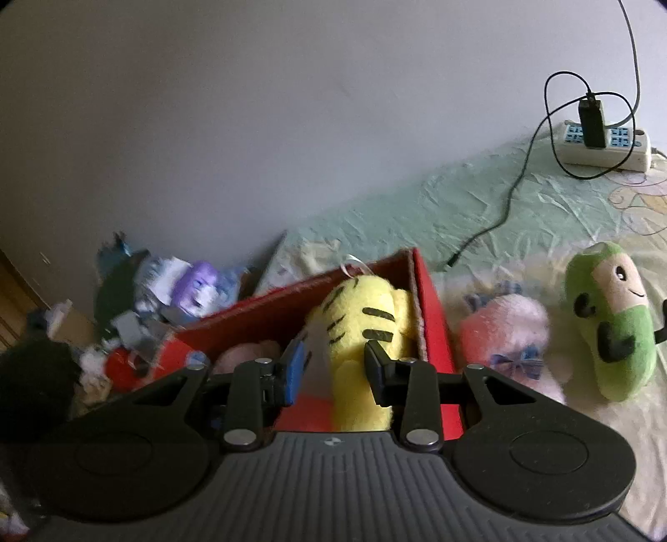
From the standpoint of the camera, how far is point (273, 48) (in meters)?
0.430

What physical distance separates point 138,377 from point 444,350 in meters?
0.647

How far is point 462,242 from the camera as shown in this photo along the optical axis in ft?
1.223

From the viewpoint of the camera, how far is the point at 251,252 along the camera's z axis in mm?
766

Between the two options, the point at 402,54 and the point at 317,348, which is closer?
the point at 317,348

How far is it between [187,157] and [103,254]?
1.898ft

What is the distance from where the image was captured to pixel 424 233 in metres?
0.427

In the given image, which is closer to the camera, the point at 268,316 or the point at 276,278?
the point at 268,316

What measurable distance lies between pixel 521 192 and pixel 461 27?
284 mm

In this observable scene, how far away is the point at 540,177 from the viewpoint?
0.369 meters

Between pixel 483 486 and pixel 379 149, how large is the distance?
1.837 ft

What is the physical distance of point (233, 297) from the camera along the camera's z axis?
2.053 ft

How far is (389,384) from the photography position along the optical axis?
0.093m

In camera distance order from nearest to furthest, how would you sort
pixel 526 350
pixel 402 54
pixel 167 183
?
pixel 526 350 < pixel 402 54 < pixel 167 183

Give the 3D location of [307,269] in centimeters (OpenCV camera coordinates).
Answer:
(-4.6, -0.3, 51.6)

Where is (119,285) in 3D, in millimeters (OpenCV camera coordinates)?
(-532, 36, 636)

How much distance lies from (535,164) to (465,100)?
0.519 ft

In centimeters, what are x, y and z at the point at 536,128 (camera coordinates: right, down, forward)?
(36.0, -25.5, 42.5)

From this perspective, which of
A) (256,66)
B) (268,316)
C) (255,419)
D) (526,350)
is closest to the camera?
(255,419)

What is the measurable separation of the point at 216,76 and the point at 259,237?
1.263ft

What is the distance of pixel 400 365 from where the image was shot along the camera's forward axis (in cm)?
9.6

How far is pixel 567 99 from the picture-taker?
1.203 ft

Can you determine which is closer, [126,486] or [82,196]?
[126,486]
